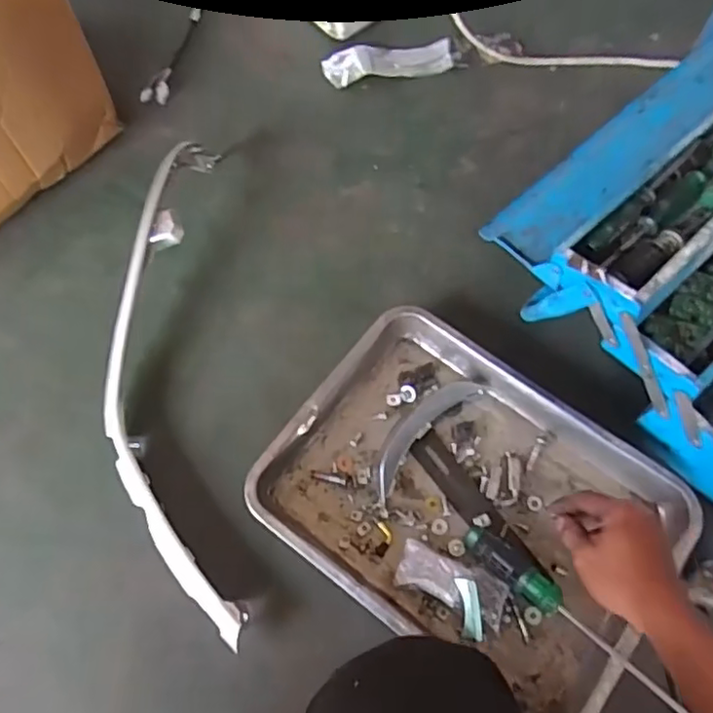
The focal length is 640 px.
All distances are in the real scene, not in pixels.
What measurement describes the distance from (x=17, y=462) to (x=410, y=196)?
1.849 feet

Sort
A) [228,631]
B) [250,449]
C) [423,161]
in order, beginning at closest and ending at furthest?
[228,631] → [250,449] → [423,161]

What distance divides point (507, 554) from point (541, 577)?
36 millimetres

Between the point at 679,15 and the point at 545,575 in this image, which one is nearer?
the point at 545,575

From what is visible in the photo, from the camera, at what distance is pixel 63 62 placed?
0.704 m

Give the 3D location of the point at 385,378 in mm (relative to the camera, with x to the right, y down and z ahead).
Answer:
(33, 25, 739)

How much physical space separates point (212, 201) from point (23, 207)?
0.782ft

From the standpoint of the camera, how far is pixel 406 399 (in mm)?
725

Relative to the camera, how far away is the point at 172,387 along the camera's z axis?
73.5cm

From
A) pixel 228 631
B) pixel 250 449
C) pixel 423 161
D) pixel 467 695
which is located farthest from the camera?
pixel 423 161

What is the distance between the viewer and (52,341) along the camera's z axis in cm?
73.8

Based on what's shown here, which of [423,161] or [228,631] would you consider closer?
[228,631]

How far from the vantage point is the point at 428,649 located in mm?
343

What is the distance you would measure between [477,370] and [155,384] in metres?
0.368

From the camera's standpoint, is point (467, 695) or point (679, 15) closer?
point (467, 695)

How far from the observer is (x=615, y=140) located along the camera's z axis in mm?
721

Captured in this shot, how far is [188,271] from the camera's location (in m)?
0.780

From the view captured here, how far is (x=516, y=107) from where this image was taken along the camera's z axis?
33.87 inches

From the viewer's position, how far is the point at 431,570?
63.9cm

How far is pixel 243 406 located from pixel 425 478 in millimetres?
220

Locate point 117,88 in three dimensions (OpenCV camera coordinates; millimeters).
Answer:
(-330, -371, 885)

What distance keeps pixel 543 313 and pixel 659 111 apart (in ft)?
0.933

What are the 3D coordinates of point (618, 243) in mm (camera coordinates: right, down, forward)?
(261, -113, 639)
